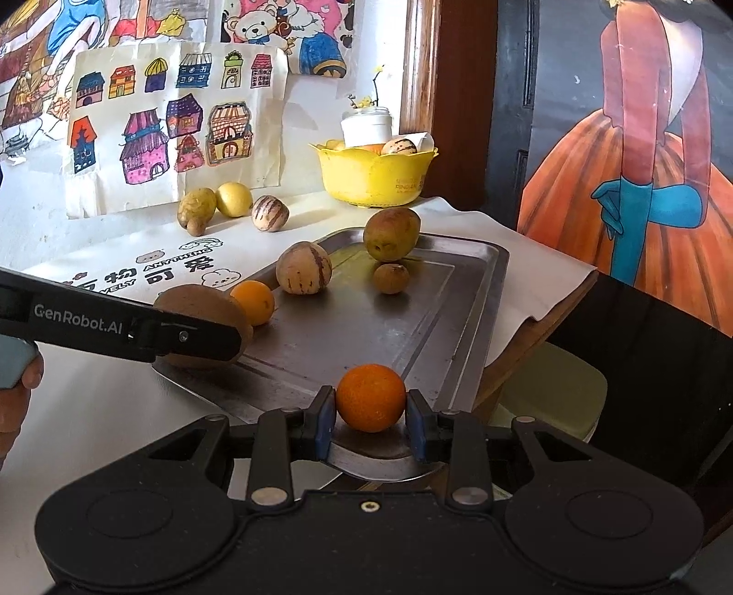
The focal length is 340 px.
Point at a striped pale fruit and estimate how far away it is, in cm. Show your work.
Location: (303, 269)
Edge pixels: (276, 268), (332, 268)
Apparent size = 332 - 276 = 56 px
Physical size ≈ 4.6 cm
Depth = focal length × physical size / apparent size = 340 × 4.6 / 56 = 27.9 cm
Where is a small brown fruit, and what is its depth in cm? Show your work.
Location: (390, 279)
Edge pixels: (372, 279), (409, 279)
Apparent size = 409 - 372 = 37 px
Physical size ≈ 3.0 cm
Depth = focal length × physical size / apparent size = 340 × 3.0 / 37 = 27.6 cm
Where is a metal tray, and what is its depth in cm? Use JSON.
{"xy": [431, 333], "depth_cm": 23.4}
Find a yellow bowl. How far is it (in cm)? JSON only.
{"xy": [357, 176], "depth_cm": 47.7}
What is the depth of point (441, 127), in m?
0.568
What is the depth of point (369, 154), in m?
0.443
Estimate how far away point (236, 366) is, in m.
0.199
